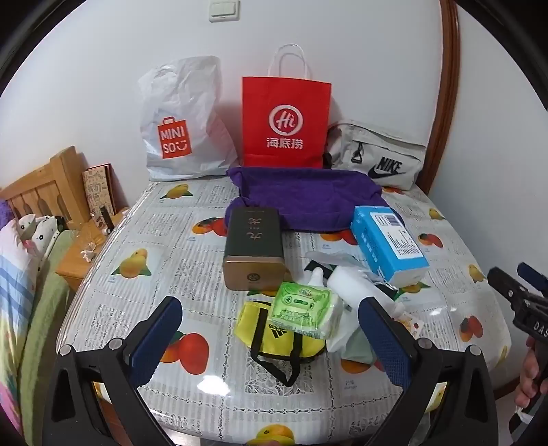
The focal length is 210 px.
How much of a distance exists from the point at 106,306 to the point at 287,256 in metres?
0.315

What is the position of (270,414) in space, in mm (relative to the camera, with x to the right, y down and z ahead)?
(0, 191, 169)

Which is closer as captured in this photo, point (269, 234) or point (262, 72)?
point (269, 234)

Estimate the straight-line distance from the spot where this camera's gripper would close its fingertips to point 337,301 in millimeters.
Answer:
125

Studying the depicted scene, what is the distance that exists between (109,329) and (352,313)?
0.342m

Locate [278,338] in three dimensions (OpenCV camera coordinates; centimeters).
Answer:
(0.9, 11.8, 23.1)

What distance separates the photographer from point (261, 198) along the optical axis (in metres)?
0.465

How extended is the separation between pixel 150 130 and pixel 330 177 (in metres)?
0.498

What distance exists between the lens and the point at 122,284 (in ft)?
0.910

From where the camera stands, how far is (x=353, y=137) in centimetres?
51.8

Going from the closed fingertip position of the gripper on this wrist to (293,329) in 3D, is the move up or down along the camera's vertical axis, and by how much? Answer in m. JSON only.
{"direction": "down", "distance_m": 0.066}

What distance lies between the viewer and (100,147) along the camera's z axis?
1.853 feet

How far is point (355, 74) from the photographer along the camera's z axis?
47.8 centimetres

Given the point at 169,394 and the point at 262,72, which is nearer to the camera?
the point at 169,394

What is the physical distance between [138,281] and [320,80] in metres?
0.696

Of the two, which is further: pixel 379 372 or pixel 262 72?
pixel 262 72

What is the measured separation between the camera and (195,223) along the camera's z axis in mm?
401

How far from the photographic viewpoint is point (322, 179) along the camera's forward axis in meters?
0.543

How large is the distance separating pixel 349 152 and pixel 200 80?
1.451 feet

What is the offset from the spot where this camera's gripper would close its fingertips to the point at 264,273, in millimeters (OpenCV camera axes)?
(-8, 11, 142)

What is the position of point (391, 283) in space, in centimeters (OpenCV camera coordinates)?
(18.7, 7.0, 28.4)

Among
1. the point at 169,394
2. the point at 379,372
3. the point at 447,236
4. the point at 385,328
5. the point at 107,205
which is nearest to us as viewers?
the point at 385,328

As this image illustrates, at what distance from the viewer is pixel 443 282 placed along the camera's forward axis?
31.2 cm

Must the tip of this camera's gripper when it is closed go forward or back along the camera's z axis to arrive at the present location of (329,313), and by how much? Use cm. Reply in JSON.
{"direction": "forward", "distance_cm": 8.2}

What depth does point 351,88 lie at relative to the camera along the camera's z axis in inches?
20.09

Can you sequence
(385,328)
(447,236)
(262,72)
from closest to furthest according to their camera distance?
1. (385,328)
2. (447,236)
3. (262,72)

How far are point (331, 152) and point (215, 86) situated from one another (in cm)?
36.8
